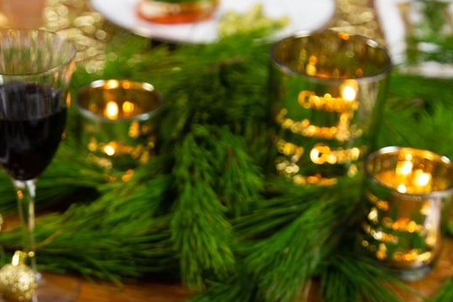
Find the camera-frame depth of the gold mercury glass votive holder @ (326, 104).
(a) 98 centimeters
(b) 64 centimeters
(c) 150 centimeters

a

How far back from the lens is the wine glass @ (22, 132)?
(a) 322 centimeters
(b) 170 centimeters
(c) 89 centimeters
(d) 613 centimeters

c

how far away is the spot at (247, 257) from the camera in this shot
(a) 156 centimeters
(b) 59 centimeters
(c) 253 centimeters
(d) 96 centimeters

d

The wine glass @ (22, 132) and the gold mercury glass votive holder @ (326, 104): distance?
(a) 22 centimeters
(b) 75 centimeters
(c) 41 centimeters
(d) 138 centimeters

a

